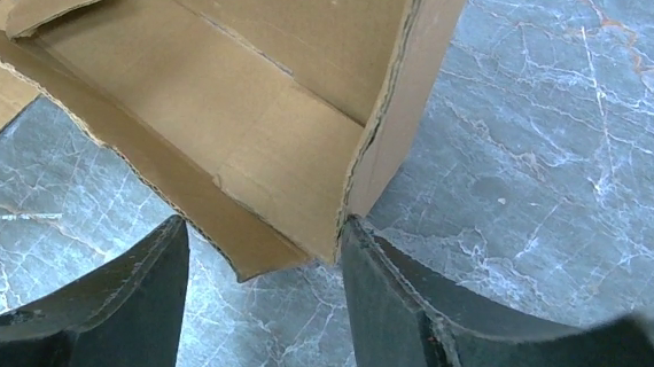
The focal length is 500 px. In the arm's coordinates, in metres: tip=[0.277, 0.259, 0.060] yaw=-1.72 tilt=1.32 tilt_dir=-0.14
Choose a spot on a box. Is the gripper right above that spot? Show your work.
Box: at (226, 20)
Spot straight below the gripper: (272, 256)
Offset right in the picture ≈ -0.020 m
Offset up in the picture ≈ 0.106 m
Picture right, in the arm's axes = (cos(yaw), sin(yaw)) = (cos(-1.72), sin(-1.72)) = (-0.149, -0.989)
Picture up, in the arm's axes = (-sin(yaw), cos(yaw)) = (0.989, -0.149)
Move = offset right * picture right + offset up * picture up = -0.020 * (-0.149, -0.989) + 0.106 * (0.989, -0.149) = (0.108, 0.004) m
Target = tip + move = (0.277, 0.259) + (0.108, 0.004) = (0.385, 0.263) m
Length of the move = sqrt(0.108^2 + 0.004^2) = 0.108 m
Lined up (within 0.02 m)? 0.108 >= 0.02, so no
